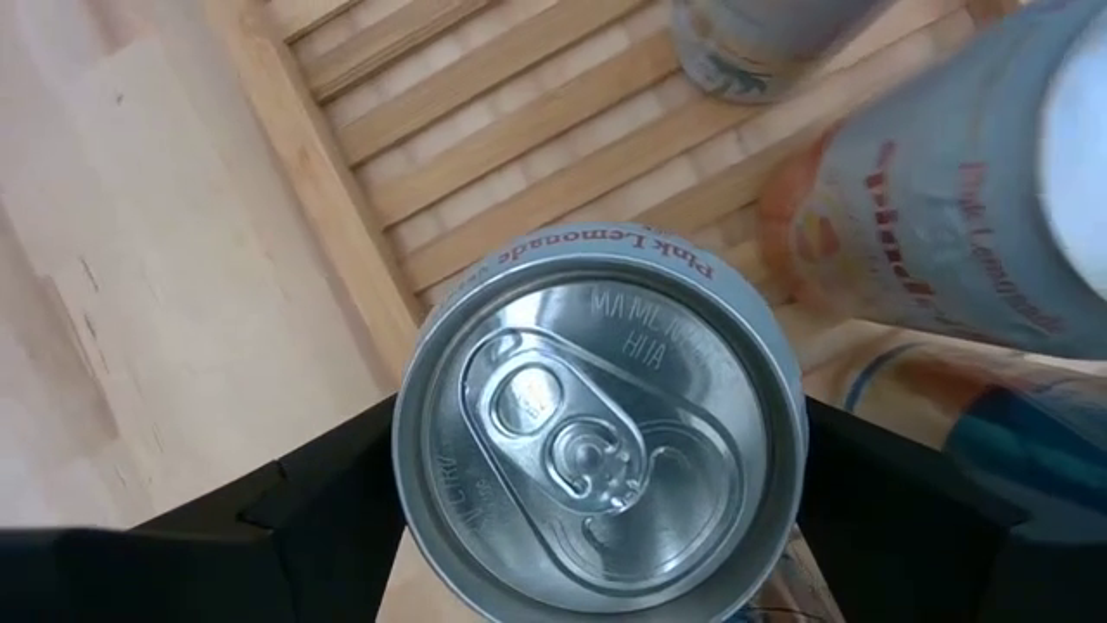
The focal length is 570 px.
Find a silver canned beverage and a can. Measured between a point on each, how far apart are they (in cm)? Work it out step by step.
Silver canned beverage: pixel (601, 423), depth ≈ 8.0 cm
Can: pixel (931, 222), depth ≈ 10.0 cm
Gap across the image ≈ 6.9 cm
Depth gap = 10.0 - 8.0 = 2.0 cm
Total distance = √(gap across the image² + depth gap²) = √(6.9² + 2.0²) = 7.2 cm
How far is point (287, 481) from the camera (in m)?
0.069
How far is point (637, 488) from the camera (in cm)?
8.1
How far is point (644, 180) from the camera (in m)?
0.207
